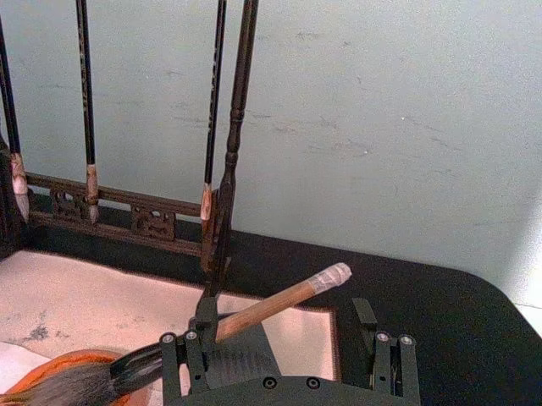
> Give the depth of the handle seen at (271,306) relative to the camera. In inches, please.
9.2in
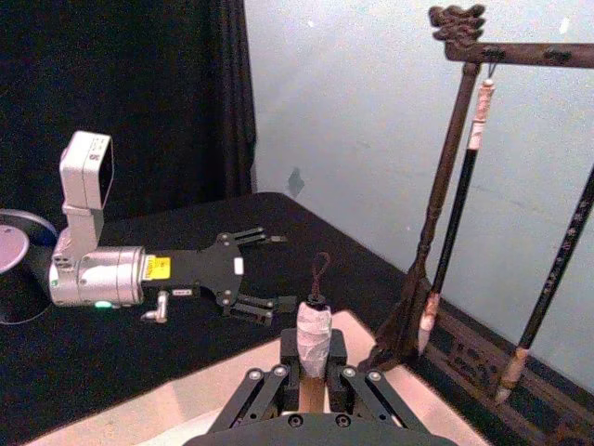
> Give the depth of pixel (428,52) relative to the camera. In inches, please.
18.7in
